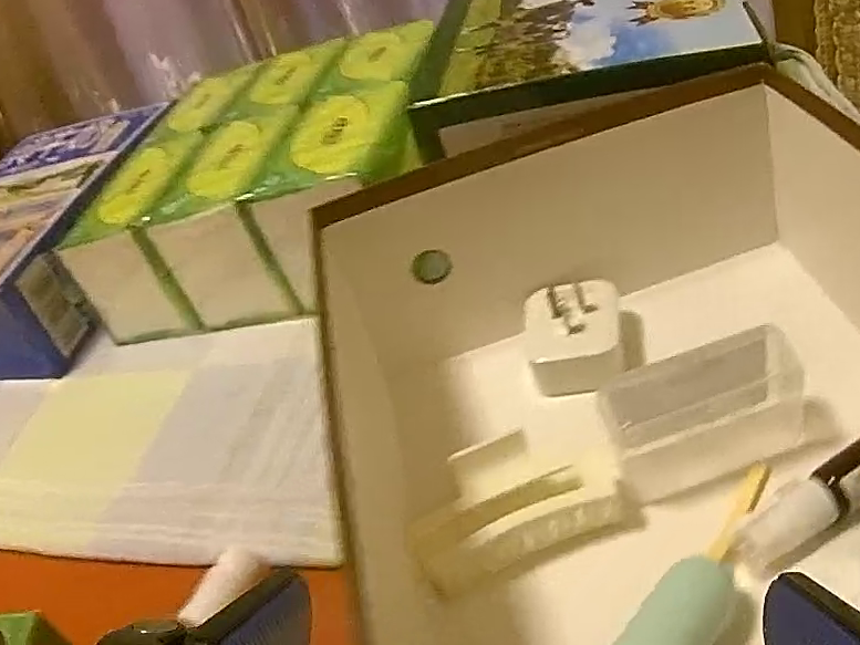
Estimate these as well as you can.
Q1. Would a gripper nudging the white plug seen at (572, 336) straight to the image's vertical midline push it right or left? Answer in JSON.
A1. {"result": "left"}

Q2. Suppose the image is cut in two down the middle and only the left piece is saved. Is the white plug in the saved piece? Answer in JSON.
A2. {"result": "no"}

